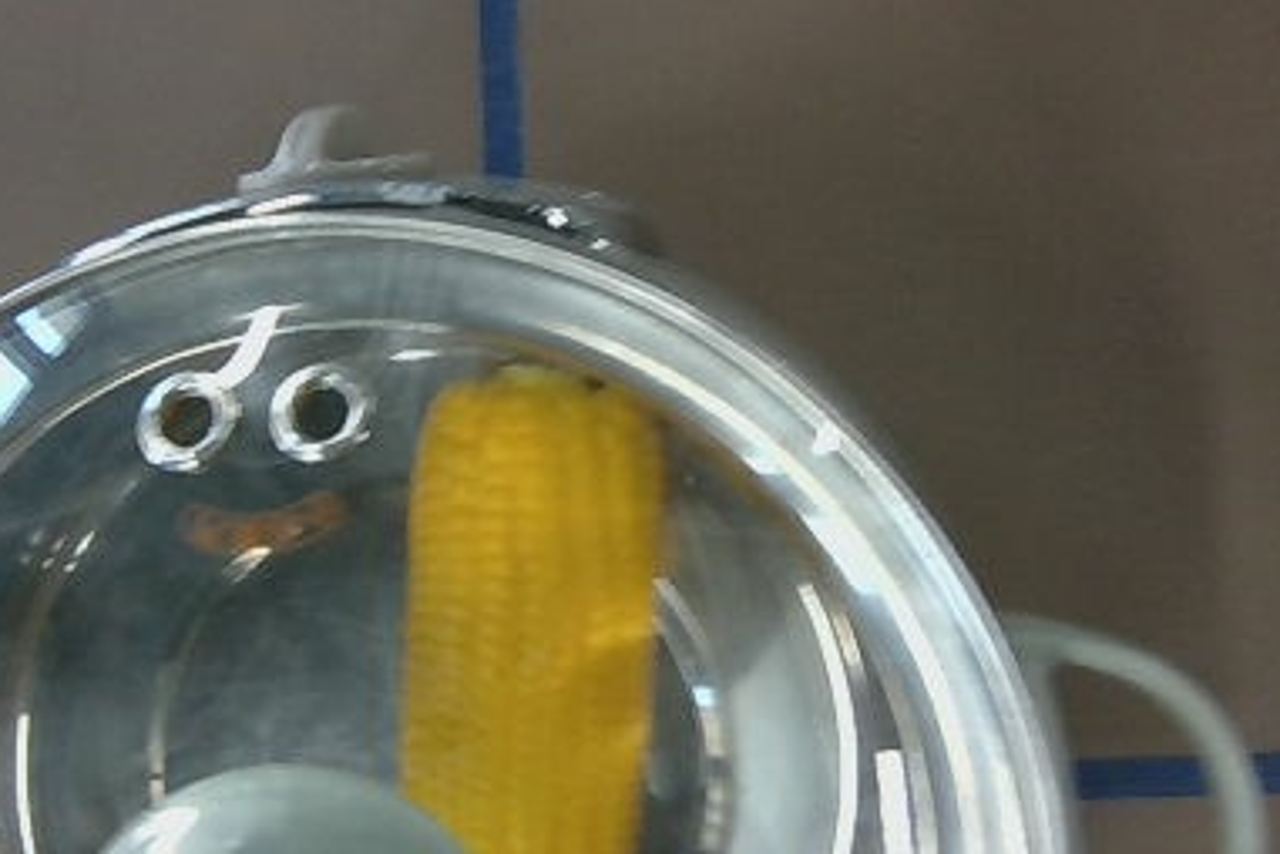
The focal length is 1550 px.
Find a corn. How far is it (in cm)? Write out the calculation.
Pixel: (539, 462)
Endpoints: (403, 767), (638, 777)
Span in pixels = √((638 − 403)² + (777 − 767)²) = 235 px
Physical span ≈ 4.6 cm
Depth = focal length × physical span ÷ span in pixels = 1550 × 4.6 ÷ 235 = 30.3 cm
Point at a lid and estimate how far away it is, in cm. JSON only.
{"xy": [364, 579], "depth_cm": 35.8}
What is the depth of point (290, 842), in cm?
22.1
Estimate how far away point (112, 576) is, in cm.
31.5
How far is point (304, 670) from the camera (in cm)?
35.4
